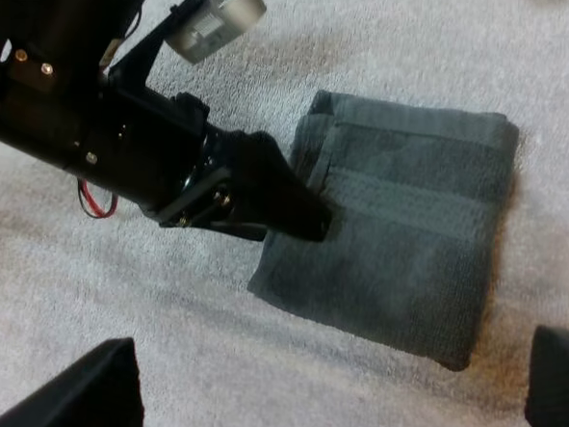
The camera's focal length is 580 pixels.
Question: From where this photo was taken, how far away is the spot at (166, 364) (centimetres)? Answer in JSON.
Answer: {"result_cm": 40.9}

Question: From where this photo was taken, how far away is the spot at (539, 297) (centimetres)? Answer in JSON.
Answer: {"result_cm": 34.1}

Question: From where this photo was taken, how far away is the spot at (424, 364) (centimetres)? Answer in JSON.
Answer: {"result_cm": 35.2}

Question: From where this photo was taken, how far away is the spot at (472, 149) (centimetres)? Answer in JSON.
Answer: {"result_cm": 37.2}

Question: From where this photo was taken, how far away is the spot at (372, 190) (centimetres)? Answer in JSON.
Answer: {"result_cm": 38.7}

Question: From where this photo was taken, how far away is the spot at (337, 219) (centimetres)? Answer in JSON.
Answer: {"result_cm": 38.9}

